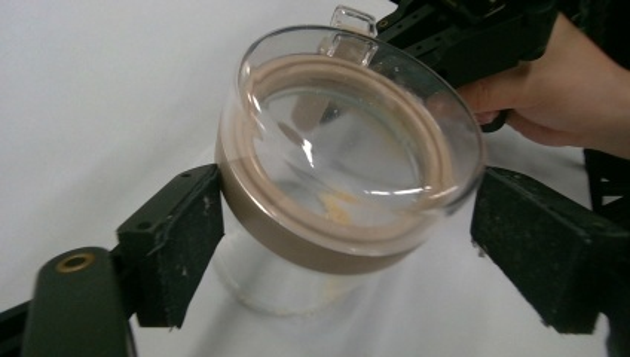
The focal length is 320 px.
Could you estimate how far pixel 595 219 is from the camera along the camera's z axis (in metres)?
0.07

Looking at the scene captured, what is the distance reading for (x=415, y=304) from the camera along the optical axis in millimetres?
181

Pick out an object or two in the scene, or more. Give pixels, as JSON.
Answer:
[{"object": "clear lid", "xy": [349, 142]}]

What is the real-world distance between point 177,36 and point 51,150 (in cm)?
12.2

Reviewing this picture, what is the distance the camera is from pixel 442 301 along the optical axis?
18.8cm

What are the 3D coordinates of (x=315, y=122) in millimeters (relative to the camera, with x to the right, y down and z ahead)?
(0, -17, 100)

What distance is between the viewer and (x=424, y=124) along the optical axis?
104mm

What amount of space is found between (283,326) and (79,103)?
0.17 meters

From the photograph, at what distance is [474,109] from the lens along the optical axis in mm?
188

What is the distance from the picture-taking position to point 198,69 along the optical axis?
0.23 meters

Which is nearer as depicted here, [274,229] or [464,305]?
[274,229]

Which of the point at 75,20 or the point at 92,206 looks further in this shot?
the point at 75,20

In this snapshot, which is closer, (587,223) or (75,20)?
(587,223)

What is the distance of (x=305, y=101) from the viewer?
0.10 m

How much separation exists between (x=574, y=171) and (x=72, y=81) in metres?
0.40

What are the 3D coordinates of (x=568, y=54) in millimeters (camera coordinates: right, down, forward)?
(142, -70, 180)

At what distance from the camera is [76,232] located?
0.493ft

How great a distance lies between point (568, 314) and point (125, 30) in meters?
0.28
